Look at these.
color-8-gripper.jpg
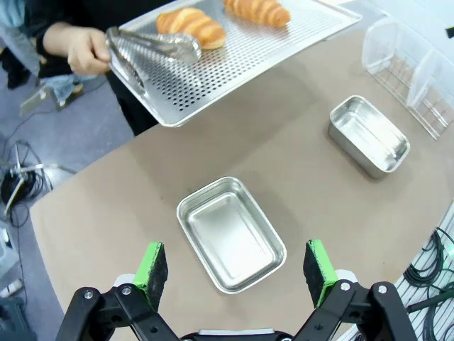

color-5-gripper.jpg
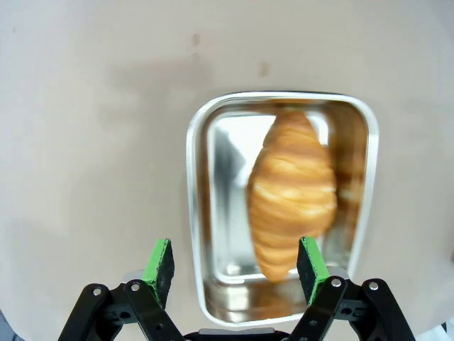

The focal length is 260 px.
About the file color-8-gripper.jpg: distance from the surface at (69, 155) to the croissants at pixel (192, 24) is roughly 162.2 cm
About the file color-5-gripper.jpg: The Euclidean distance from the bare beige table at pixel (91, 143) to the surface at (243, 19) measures 16.1 cm.
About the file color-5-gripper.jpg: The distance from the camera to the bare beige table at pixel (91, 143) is 19.7 cm.
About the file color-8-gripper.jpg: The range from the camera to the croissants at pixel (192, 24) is 30.7 cm.
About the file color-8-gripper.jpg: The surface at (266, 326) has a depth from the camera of 39.2 cm.
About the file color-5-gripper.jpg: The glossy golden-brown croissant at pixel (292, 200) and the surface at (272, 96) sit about 7.8 cm from each other.
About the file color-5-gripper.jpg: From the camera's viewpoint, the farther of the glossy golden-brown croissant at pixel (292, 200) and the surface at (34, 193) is the surface at (34, 193).
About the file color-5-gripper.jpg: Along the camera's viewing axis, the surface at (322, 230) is 19.4 cm out.
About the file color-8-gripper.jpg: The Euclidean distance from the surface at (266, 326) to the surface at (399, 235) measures 32.6 cm.
